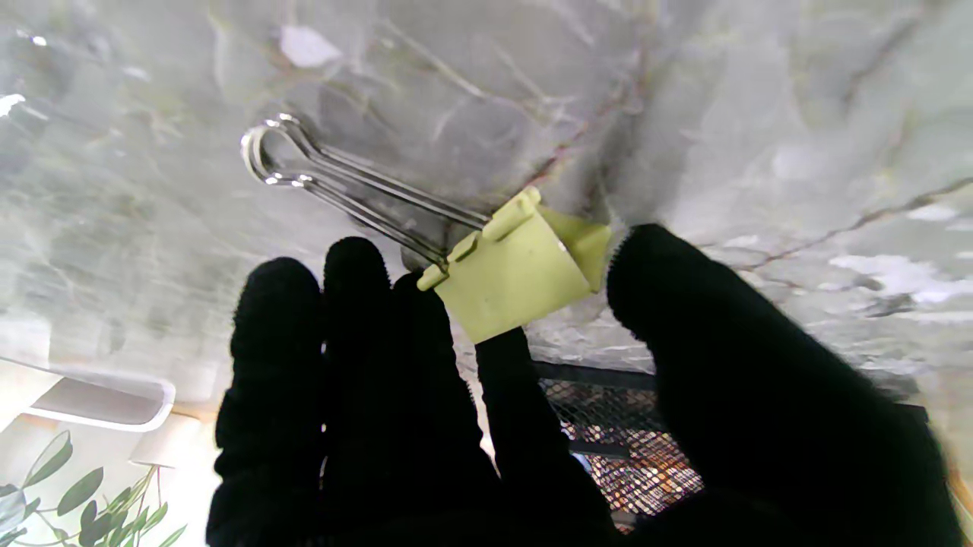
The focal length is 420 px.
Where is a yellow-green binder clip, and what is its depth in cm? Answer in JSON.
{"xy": [517, 274], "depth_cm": 9.9}
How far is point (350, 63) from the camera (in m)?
0.070
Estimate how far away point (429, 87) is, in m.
0.073
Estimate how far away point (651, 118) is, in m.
0.074
